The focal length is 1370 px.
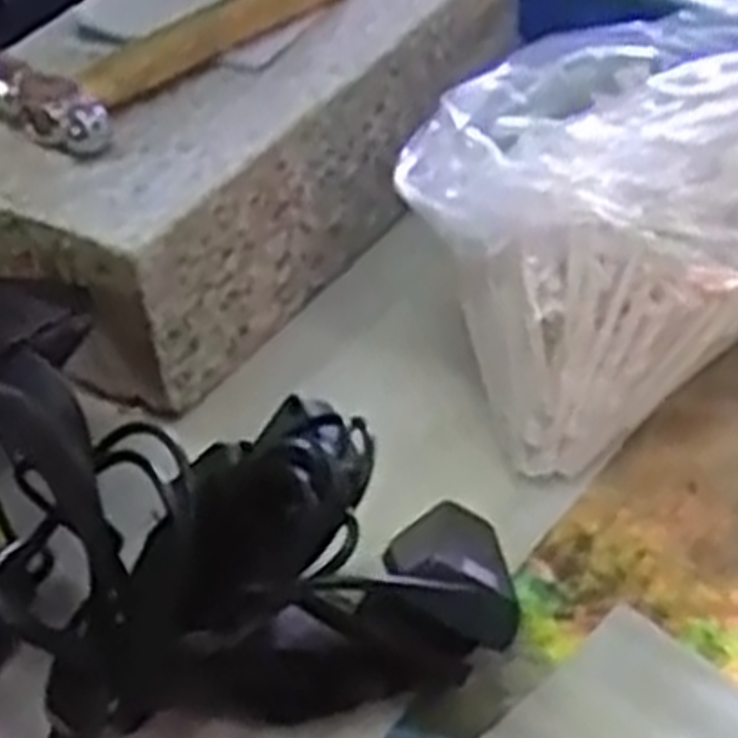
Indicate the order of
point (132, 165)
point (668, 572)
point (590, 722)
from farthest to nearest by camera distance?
point (132, 165) → point (668, 572) → point (590, 722)

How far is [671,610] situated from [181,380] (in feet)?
0.623

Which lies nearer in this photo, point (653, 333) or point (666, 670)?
point (666, 670)

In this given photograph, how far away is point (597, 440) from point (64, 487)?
182 millimetres

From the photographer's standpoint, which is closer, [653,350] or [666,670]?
[666,670]

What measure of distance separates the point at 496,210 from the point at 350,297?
118 mm

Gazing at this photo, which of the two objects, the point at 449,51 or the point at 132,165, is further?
the point at 449,51

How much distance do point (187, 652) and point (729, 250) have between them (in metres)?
0.221

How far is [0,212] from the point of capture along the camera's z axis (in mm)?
475

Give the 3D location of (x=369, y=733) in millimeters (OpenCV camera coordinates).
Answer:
(0, 106, 394)

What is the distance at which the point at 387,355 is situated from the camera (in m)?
0.524

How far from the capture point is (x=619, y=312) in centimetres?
45.0

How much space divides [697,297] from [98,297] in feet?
0.660

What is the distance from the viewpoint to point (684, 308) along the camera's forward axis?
0.449 m

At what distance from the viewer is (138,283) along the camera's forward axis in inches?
18.01

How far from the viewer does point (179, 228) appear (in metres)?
0.463

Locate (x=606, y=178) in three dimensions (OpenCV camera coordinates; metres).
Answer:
(0.077, -0.062, 0.448)

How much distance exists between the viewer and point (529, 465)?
46.1 centimetres

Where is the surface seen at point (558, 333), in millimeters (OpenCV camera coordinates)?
(63, -12, 456)

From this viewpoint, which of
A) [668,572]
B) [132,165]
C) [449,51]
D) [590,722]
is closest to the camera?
[590,722]

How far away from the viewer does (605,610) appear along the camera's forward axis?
423 millimetres

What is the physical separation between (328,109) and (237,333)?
0.090 meters

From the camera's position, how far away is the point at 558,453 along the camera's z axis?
45.8 centimetres
